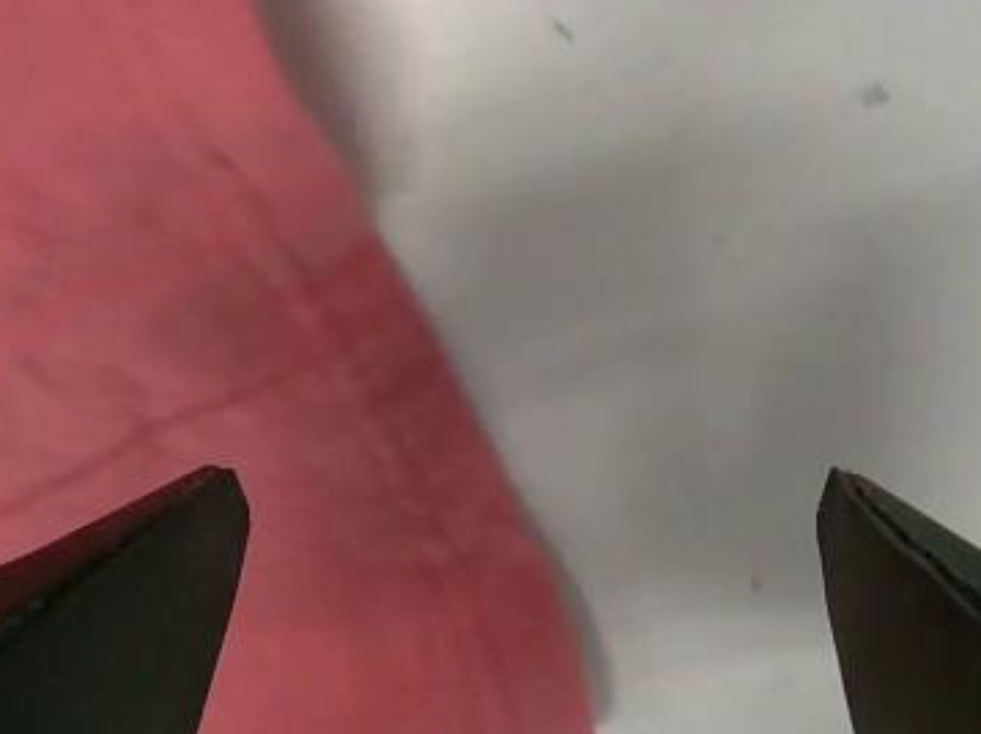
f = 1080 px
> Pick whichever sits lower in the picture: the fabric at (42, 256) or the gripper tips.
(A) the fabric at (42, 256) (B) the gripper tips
(B)
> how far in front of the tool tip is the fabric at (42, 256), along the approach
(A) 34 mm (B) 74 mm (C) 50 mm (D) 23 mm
(C)
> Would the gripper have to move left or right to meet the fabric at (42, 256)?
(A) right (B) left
(B)
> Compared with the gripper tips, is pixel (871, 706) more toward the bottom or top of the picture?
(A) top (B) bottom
(B)
